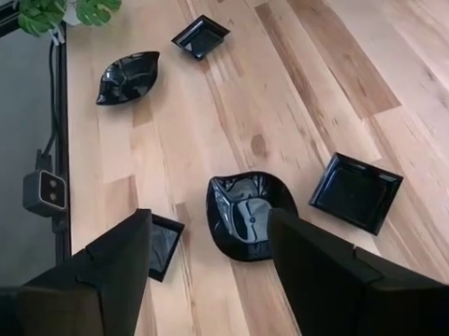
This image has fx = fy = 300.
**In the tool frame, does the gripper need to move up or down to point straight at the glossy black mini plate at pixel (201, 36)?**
up

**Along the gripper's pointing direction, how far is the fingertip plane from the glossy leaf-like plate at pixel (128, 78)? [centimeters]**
roughly 34.7 cm

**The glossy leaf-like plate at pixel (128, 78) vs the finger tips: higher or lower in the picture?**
higher

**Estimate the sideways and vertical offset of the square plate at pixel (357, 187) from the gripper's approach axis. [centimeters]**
right: 15.3 cm, down: 6.2 cm

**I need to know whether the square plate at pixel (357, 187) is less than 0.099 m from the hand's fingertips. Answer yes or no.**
no

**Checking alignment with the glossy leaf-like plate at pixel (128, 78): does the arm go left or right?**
left

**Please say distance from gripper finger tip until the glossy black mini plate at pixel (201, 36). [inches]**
roughly 15.1 in

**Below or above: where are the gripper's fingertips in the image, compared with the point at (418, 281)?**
above

